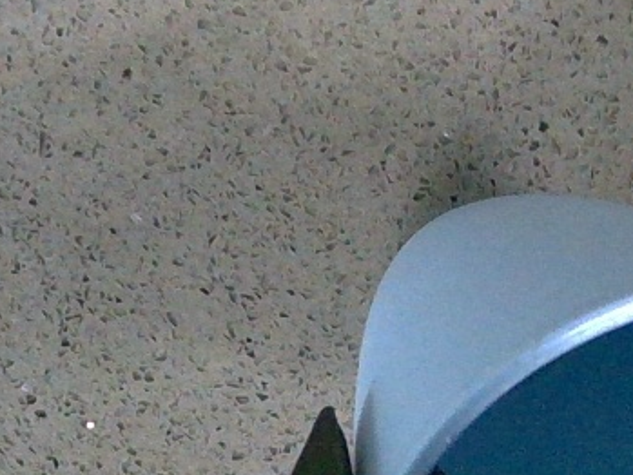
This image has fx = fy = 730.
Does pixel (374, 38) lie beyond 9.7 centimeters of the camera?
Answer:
Yes
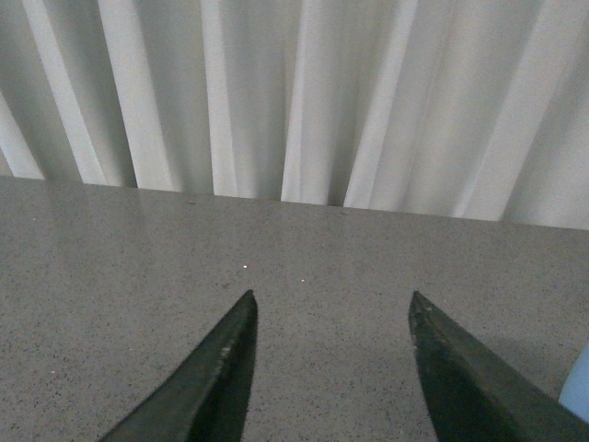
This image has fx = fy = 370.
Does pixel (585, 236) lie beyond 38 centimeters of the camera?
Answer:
Yes
